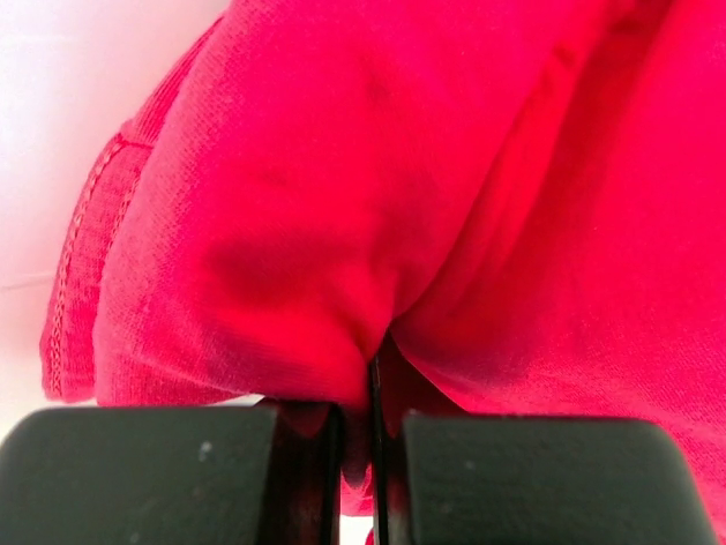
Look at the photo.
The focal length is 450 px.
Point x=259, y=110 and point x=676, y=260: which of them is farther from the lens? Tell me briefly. Point x=676, y=260 sits farther back.
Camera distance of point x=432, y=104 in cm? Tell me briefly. It's about 10.4 cm away.
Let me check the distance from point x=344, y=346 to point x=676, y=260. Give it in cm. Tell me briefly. Roughly 10.3 cm.
